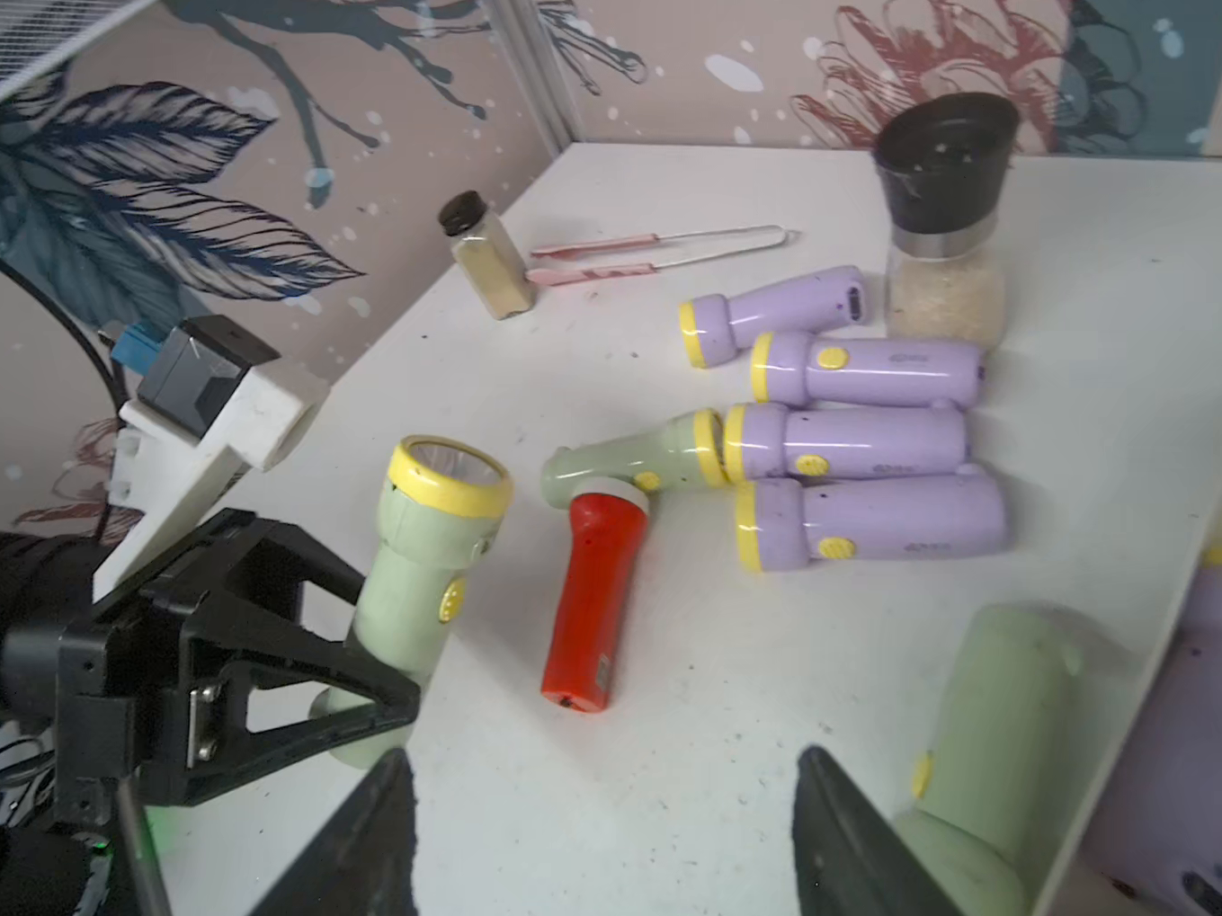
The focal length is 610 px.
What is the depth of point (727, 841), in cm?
26.7
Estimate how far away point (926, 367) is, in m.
0.324
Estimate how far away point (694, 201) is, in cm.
57.9
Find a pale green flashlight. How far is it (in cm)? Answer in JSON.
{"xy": [450, 485], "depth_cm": 20.8}
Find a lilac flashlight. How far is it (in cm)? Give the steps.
Location: (816, 301)
Opposite edges: (683, 337), (864, 292)
Apparent size = √((864 − 683)² + (337 − 292)²) = 187 px
Physical size ≈ 11.8 cm
Distance from the camera = focal length × physical size ÷ apparent size = 610 × 11.8 ÷ 187 = 38.5 cm
